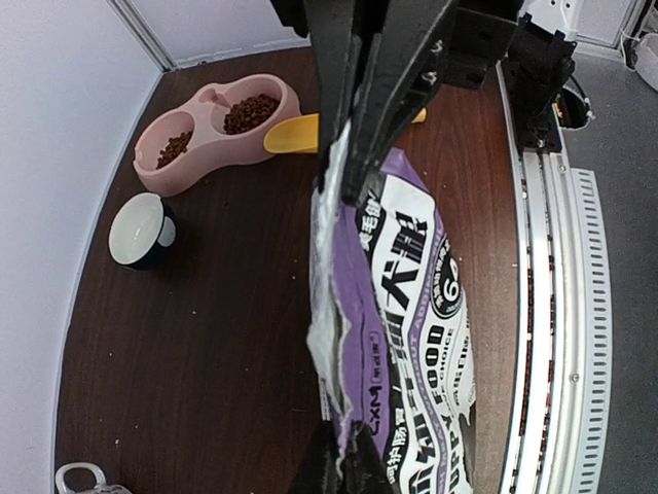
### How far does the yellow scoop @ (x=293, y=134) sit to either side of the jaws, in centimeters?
Maybe 6.6 cm to the left.

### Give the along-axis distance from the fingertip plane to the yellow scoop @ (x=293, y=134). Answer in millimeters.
412 mm forward.

